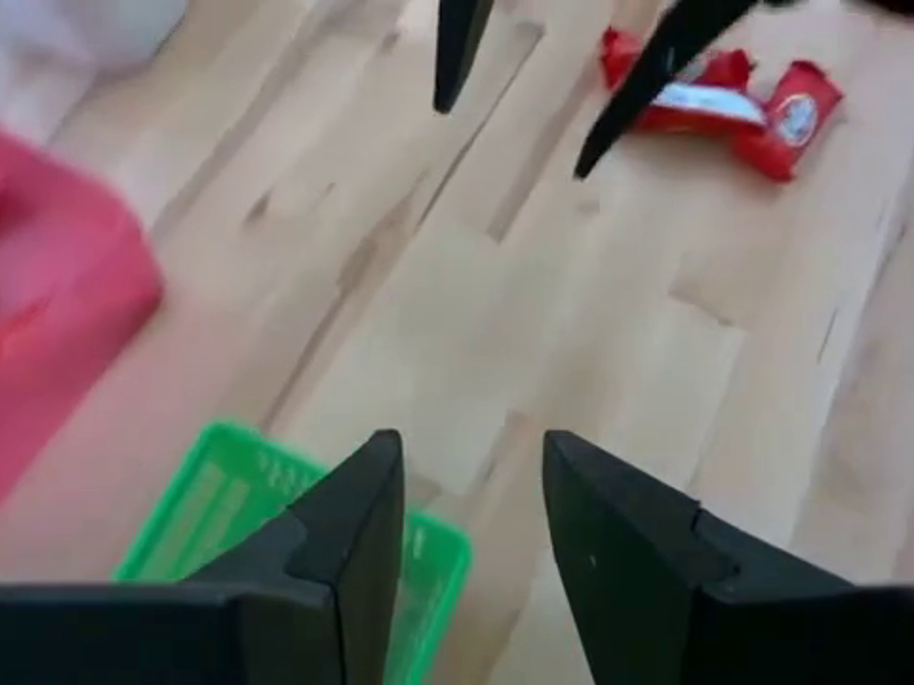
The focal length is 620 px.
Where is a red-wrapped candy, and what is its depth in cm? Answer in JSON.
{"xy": [804, 101], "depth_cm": 34.0}
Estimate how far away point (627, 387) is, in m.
0.296
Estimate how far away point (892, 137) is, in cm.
34.7
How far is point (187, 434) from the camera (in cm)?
29.4
